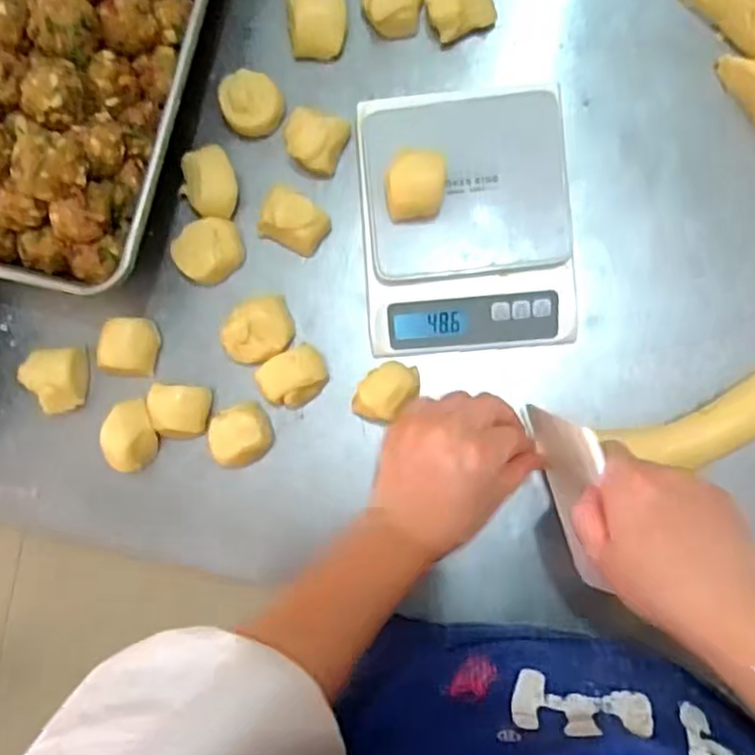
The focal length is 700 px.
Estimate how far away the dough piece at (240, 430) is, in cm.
52.3
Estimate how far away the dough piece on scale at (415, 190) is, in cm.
48.3
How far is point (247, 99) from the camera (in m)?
0.517
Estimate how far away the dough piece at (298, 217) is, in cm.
51.7
